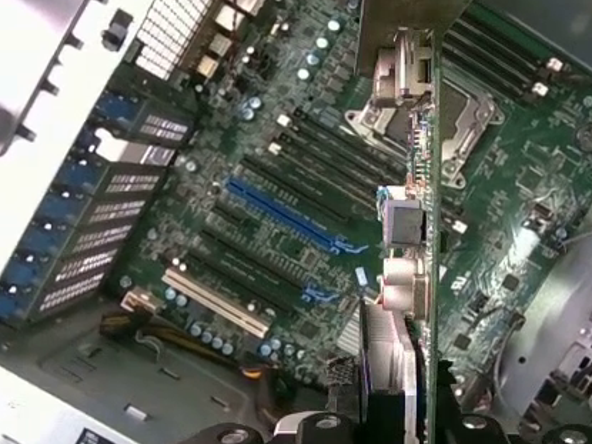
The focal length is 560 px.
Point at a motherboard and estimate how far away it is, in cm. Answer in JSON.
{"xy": [256, 251], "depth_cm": 42.2}
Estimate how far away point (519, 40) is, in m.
0.416
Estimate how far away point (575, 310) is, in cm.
44.6
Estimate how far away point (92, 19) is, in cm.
42.7
